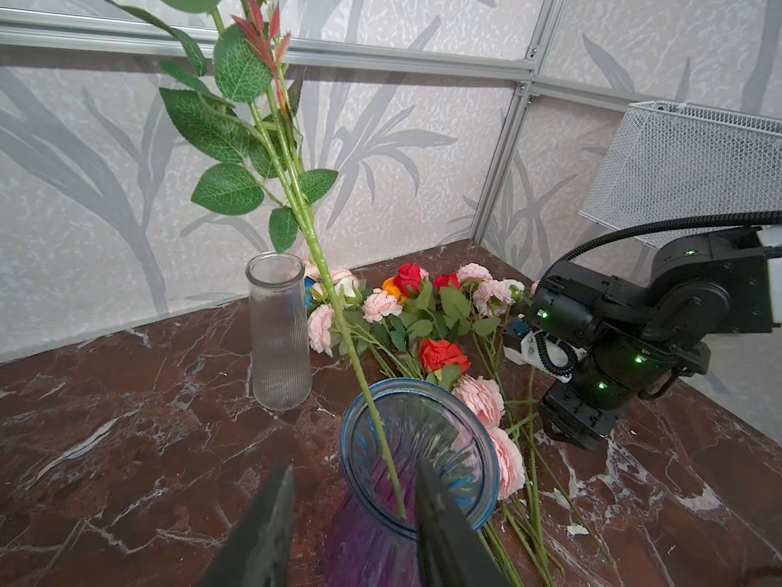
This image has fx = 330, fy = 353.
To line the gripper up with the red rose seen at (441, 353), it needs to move 14 centimetres to the right.
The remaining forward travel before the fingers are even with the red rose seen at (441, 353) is 35 centimetres.
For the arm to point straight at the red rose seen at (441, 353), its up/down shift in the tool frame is 22 centimetres down.
